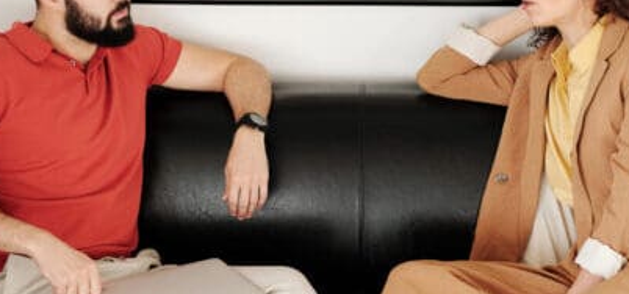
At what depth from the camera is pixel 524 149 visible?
241 cm

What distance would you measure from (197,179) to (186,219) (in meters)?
0.09

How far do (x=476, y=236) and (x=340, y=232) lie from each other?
0.90 ft

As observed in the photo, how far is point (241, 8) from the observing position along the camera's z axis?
2.71m

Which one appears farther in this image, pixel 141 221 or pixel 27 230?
pixel 141 221

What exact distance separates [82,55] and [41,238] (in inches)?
16.8

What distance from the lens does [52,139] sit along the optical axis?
229 cm

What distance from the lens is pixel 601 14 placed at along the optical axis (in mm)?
2274

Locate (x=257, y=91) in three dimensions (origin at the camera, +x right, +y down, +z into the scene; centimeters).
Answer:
(-12, -11, 250)

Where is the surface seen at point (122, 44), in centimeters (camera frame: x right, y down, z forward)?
(-37, -20, 235)

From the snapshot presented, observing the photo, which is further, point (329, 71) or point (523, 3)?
point (329, 71)

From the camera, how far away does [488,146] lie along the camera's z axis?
8.09 ft

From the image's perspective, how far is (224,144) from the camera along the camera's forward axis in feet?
8.18

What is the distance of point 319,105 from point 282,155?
0.14m

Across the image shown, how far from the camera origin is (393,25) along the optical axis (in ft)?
8.90

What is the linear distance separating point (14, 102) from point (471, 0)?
39.6 inches

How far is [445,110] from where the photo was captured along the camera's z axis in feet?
8.27

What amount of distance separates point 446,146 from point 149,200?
61cm

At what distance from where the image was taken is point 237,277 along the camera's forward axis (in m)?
2.21

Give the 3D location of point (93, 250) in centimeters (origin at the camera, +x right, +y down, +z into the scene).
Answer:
(-42, 20, 235)
